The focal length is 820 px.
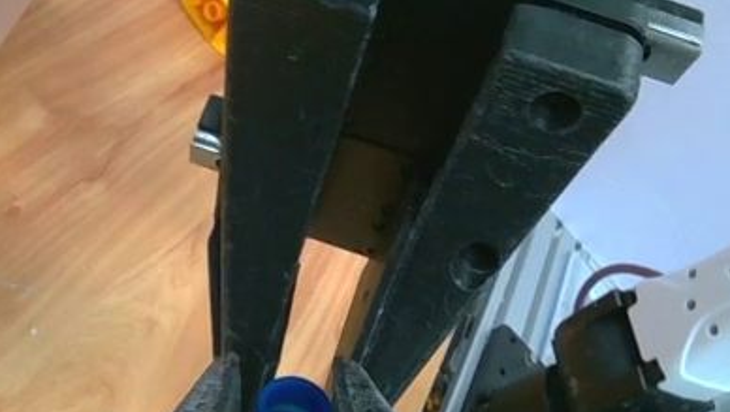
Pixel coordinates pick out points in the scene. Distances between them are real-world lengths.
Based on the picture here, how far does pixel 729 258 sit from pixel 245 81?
0.384 m

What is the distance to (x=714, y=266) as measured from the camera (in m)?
0.453

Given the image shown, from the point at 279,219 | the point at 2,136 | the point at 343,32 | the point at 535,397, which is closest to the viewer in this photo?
the point at 343,32

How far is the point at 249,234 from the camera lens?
14.7 centimetres

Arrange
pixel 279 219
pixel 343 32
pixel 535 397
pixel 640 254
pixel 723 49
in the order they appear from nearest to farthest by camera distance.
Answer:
1. pixel 343 32
2. pixel 279 219
3. pixel 535 397
4. pixel 723 49
5. pixel 640 254

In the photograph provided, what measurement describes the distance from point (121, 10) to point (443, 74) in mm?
440

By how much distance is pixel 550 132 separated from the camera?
13.1cm

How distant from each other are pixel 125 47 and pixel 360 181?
38.3 cm

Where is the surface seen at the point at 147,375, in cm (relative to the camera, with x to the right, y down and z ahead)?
(-11.0, 8.6, 39.9)

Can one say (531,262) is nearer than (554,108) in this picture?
No

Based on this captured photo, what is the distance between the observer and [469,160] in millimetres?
137

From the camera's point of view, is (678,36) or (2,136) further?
(2,136)

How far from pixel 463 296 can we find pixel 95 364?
0.925 ft

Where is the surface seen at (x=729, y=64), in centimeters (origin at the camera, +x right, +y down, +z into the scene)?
(30.1, -11.5, 71.5)

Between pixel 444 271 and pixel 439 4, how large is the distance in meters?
0.046

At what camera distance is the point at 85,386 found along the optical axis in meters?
0.371

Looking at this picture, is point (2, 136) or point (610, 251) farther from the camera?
point (610, 251)

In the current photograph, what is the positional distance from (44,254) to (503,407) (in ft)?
1.033

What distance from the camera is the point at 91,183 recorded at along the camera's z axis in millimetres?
440

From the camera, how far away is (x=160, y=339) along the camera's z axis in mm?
416

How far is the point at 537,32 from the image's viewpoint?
12.5 centimetres

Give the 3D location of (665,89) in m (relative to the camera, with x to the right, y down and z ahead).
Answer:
(0.258, -0.099, 0.739)

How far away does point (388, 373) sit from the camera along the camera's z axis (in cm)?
15.7
